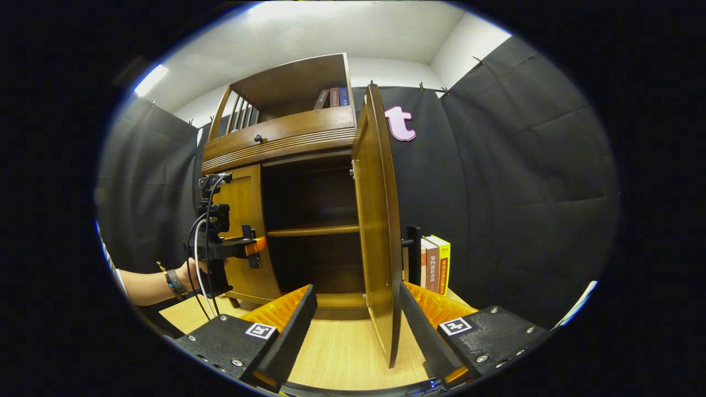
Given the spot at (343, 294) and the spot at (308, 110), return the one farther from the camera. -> spot at (308, 110)
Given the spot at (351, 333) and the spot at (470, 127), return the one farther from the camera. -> spot at (470, 127)
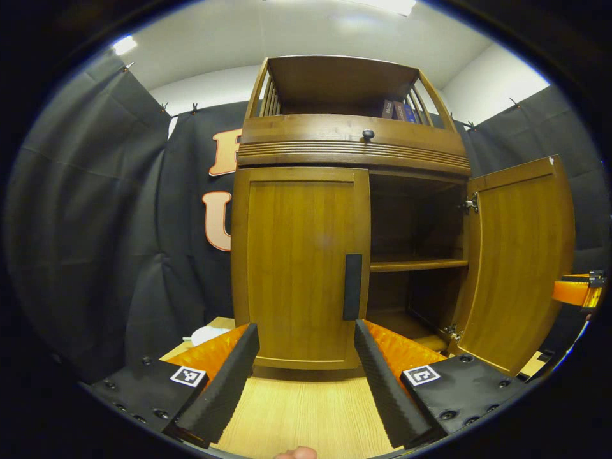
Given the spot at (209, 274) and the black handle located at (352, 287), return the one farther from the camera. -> spot at (209, 274)
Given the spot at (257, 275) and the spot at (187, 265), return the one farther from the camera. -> spot at (187, 265)
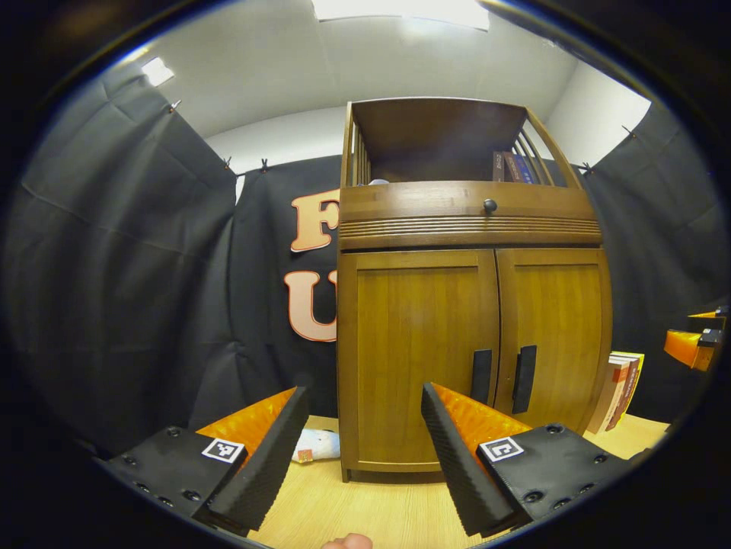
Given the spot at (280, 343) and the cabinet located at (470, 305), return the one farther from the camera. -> spot at (280, 343)
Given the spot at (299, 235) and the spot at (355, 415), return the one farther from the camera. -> spot at (299, 235)
